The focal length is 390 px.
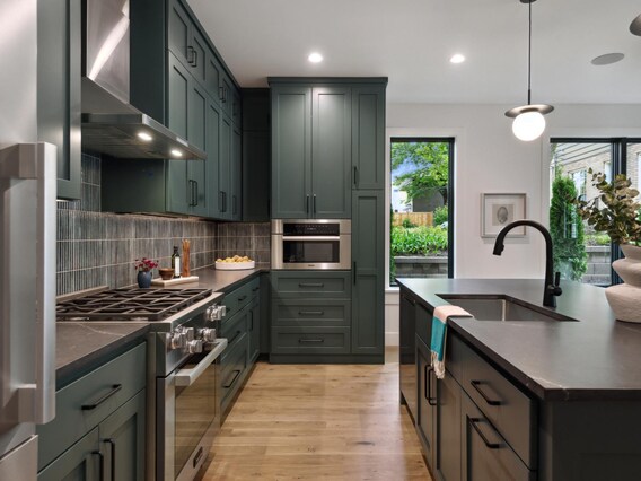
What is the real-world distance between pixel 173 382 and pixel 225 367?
100 cm

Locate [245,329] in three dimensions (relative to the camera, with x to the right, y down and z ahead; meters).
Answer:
(-0.60, 0.71, 3.15)

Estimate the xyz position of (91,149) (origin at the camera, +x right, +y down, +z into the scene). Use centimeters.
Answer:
(-122, -49, 212)

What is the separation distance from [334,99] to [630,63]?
264 centimetres

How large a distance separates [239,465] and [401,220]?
323 cm

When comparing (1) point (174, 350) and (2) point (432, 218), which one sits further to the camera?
(2) point (432, 218)

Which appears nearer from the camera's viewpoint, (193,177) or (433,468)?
(433,468)

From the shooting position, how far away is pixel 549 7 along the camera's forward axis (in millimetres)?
2510

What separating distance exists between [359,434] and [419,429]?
435 mm

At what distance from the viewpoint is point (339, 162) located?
370 centimetres

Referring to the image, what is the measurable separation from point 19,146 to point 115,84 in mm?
1551

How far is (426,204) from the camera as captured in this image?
4625 mm

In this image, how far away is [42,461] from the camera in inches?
36.3

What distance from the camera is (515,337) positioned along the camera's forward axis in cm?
118

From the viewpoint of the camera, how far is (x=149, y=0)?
229 cm

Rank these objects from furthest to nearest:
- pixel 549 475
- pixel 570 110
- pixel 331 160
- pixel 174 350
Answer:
pixel 570 110, pixel 331 160, pixel 174 350, pixel 549 475

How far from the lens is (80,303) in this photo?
1.80 m

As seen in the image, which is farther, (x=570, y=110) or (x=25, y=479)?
(x=570, y=110)

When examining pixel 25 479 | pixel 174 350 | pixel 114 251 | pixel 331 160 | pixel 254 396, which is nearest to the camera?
pixel 25 479

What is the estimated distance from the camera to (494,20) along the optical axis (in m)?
2.71

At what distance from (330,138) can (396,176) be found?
1223mm

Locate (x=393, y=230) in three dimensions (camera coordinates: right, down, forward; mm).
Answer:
(875, -114, 4612)

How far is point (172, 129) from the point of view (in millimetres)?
2344
